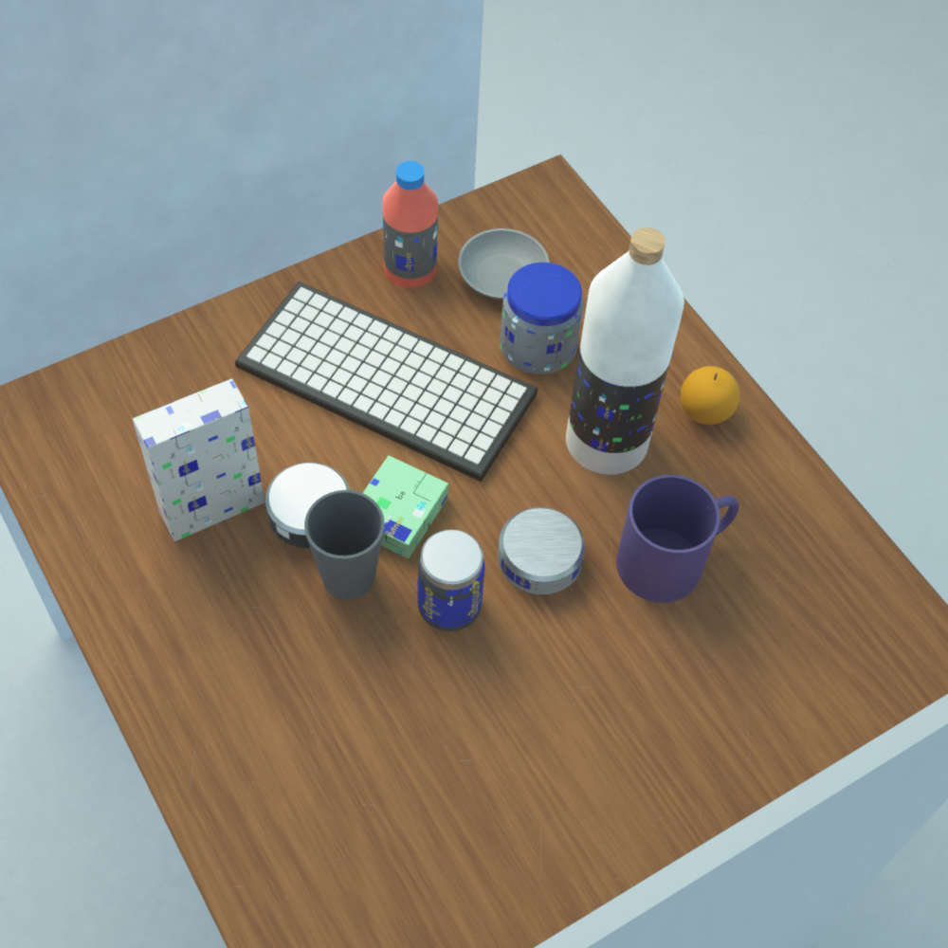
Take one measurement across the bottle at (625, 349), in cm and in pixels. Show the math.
True span ≈ 8.5 cm
Opposite edges: (582, 339), (669, 361)
Span in pixels = √((669 − 582)² + (361 − 339)²) = 90 px
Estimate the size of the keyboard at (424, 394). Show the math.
True span ≈ 29.9 cm
Opposite edges: (267, 321), (510, 435)
Span in pixels = √((510 − 267)² + (435 − 321)²) = 268 px
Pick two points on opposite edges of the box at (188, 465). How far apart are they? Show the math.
True span ≈ 10.2 cm
Opposite edges: (151, 480), (253, 439)
Span in pixels = √((253 − 151)² + (480 − 439)²) = 110 px
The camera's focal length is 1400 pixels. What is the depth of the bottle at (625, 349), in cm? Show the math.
Depth = focal length × true span ÷ span in pixels = 1400 × 8.5 ÷ 90 = 132.2 cm
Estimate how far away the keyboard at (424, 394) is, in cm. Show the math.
Depth = focal length × true span ÷ span in pixels = 1400 × 29.9 ÷ 268 = 156.2 cm
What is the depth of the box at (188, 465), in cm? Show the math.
Depth = focal length × true span ÷ span in pixels = 1400 × 10.2 ÷ 110 = 129.8 cm
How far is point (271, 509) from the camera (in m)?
1.387
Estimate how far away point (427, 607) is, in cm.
133.2
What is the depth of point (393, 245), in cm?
154.0
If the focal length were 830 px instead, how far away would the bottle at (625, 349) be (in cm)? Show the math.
Depth = focal length × true span ÷ span in pixels = 830 × 8.5 ÷ 90 = 78.4 cm
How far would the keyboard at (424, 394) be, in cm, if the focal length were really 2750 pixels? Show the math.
Depth = focal length × true span ÷ span in pixels = 2750 × 29.9 ÷ 268 = 306.8 cm
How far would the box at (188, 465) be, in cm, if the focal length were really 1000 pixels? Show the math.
Depth = focal length × true span ÷ span in pixels = 1000 × 10.2 ÷ 110 = 92.7 cm
